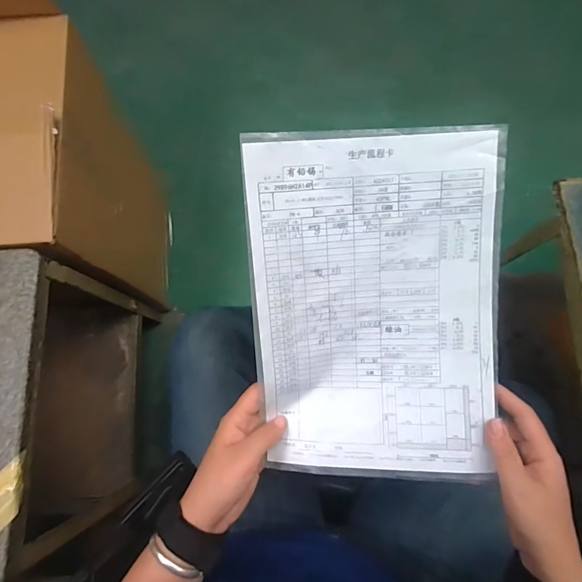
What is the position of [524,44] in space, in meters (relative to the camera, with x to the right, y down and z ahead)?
(0.917, -0.966, 1.480)

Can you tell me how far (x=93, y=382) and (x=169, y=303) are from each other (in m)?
0.26

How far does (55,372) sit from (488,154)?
37.64 inches

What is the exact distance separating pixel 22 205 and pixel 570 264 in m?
0.77

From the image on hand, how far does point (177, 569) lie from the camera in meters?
0.32

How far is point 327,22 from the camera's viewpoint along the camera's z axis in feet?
5.19

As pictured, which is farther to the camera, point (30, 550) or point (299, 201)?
point (30, 550)

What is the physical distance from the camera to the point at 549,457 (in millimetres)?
321

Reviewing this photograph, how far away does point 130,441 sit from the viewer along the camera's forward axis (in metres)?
0.82

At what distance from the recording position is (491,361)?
1.116 feet

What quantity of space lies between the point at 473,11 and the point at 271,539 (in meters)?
1.93

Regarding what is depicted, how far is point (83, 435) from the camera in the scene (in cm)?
92.5

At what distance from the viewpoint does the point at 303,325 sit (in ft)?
1.15

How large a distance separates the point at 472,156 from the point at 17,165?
582 mm

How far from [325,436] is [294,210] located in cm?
21.6

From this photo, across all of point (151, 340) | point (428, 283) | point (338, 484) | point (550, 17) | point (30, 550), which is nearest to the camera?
point (428, 283)

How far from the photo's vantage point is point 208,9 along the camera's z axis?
5.005 feet

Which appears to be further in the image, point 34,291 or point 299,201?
point 34,291

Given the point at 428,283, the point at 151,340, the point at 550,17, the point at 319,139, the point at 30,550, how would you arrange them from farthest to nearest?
the point at 550,17 → the point at 151,340 → the point at 30,550 → the point at 428,283 → the point at 319,139

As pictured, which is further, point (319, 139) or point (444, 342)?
point (444, 342)

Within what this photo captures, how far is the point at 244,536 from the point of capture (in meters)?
0.44

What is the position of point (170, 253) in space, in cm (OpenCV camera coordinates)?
(-33.5, -10.4, 106.3)

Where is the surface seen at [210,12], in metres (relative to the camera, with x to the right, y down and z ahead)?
(-0.324, -1.127, 1.535)
